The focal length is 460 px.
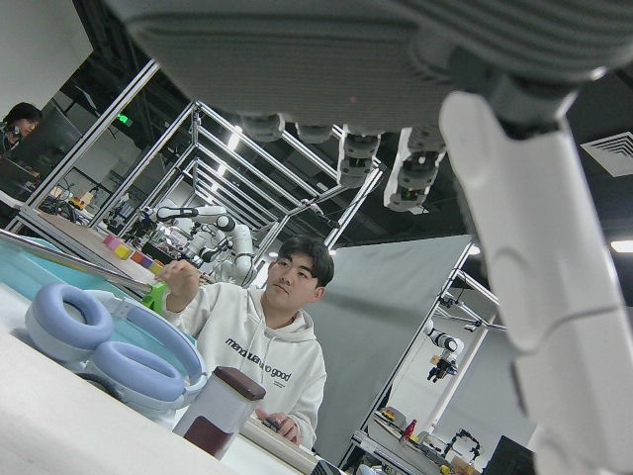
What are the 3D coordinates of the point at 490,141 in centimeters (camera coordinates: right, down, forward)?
(2.8, -1.6, 7.6)

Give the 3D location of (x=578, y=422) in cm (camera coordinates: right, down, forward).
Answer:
(3.9, 2.8, 6.8)

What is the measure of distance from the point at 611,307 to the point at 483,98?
38mm

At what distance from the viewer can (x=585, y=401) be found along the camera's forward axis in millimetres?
67

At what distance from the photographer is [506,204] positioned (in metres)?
0.075

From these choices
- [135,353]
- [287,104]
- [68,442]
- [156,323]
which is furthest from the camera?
[156,323]

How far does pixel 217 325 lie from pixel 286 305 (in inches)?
7.88

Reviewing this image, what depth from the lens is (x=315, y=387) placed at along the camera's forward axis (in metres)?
1.322

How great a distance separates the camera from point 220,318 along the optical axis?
4.226 ft

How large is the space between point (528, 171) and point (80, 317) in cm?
51.0

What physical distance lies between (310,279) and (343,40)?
1239 mm

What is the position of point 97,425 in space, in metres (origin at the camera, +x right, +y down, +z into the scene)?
(-0.161, 0.138, 0.333)

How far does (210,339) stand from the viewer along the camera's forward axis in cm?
124.5

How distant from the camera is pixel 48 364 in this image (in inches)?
14.81

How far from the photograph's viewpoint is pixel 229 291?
1374 millimetres

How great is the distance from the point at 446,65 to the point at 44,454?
0.295 metres

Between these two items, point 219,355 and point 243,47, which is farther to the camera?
point 219,355

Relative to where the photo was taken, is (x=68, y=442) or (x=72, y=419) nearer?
(x=68, y=442)

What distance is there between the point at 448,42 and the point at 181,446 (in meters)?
0.396

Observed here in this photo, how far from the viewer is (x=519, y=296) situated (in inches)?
2.94

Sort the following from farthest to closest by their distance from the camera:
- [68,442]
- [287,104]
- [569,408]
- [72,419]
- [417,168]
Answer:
1. [72,419]
2. [68,442]
3. [417,168]
4. [287,104]
5. [569,408]

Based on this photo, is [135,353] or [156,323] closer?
[135,353]

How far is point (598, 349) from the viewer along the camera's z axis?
0.221 ft
